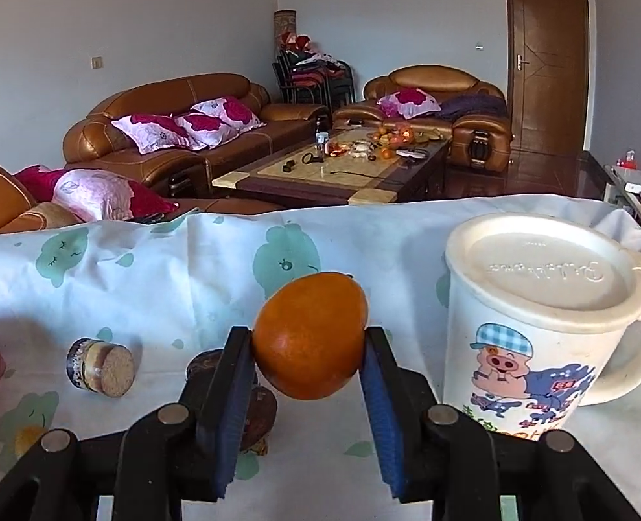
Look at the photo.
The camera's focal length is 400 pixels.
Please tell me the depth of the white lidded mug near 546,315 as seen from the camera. 0.4 ft
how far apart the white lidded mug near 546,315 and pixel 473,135 10.4 ft
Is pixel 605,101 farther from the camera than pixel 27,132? yes
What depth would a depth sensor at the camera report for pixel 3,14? 5.0 ft
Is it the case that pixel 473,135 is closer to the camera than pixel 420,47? yes
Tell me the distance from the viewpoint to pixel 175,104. 8.9 ft
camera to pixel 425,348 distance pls 0.8 ft
